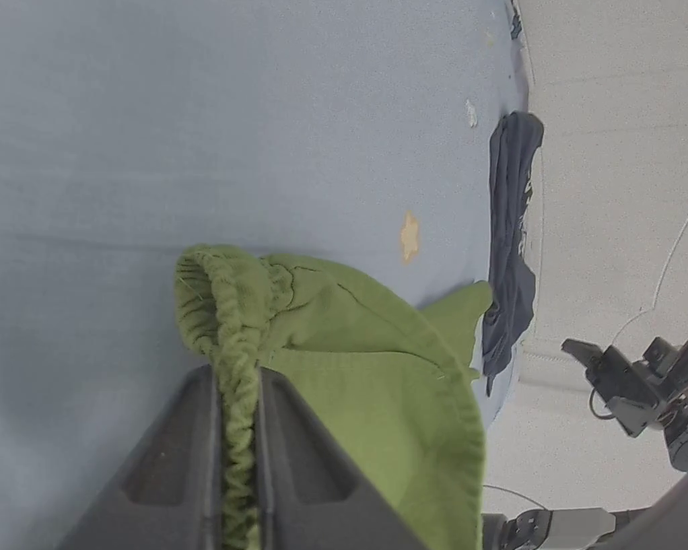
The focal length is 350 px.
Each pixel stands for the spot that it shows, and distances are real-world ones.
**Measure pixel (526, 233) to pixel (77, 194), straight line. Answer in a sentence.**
Pixel (526, 233) and pixel (77, 194) sit about 964 mm from each other.

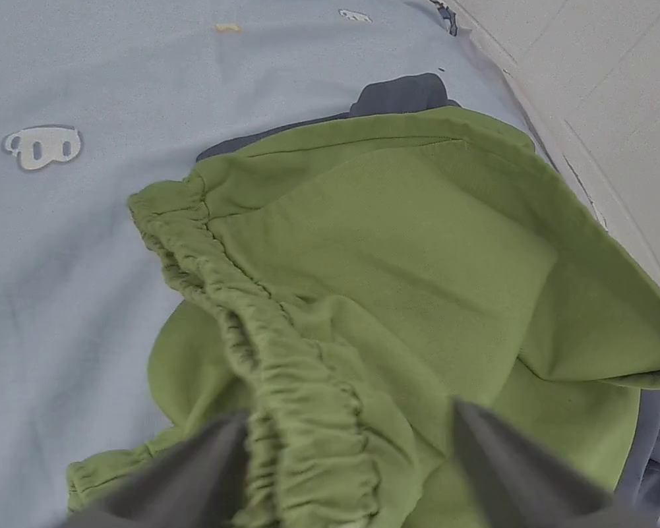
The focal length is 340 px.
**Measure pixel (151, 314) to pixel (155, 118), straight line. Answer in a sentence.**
Pixel (151, 314) and pixel (155, 118) sit about 140 mm from each other.

